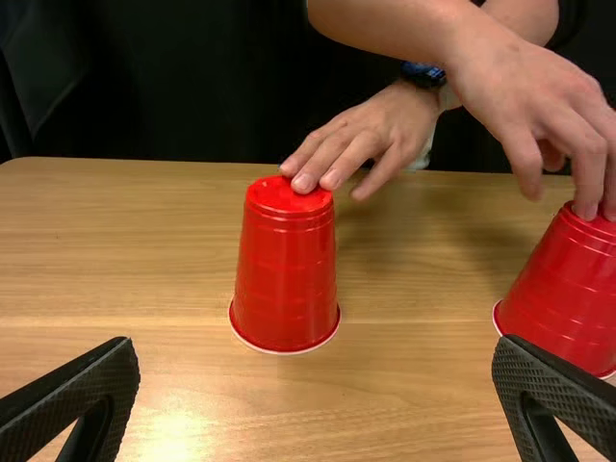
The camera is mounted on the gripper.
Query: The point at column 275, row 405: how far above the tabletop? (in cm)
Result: 0.0cm
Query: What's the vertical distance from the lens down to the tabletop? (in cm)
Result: 22.9cm
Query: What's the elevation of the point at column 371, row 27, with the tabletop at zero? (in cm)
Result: 21.5cm
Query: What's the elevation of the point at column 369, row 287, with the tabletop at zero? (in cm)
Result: 0.0cm
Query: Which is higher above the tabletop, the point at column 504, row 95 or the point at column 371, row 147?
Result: the point at column 504, row 95
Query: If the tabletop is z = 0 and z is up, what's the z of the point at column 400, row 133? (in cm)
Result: 14.1cm
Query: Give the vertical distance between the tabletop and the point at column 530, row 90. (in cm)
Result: 18.9cm
